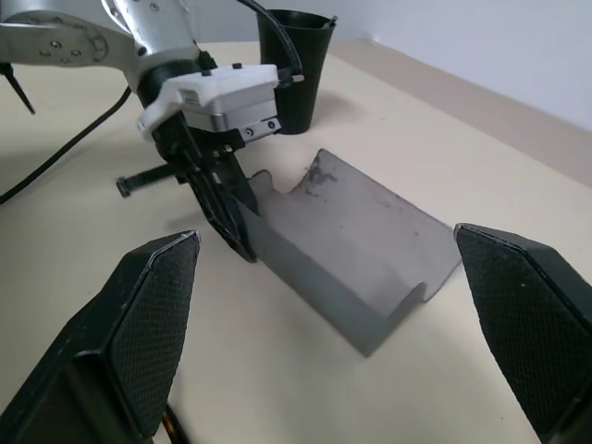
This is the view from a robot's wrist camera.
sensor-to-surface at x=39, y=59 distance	22.4 centimeters
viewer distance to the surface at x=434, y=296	25.4 centimeters
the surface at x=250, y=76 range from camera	19.5 centimeters
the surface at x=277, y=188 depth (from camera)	32.8 centimeters
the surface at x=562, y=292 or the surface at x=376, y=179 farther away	the surface at x=376, y=179
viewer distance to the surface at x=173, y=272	8.2 centimeters
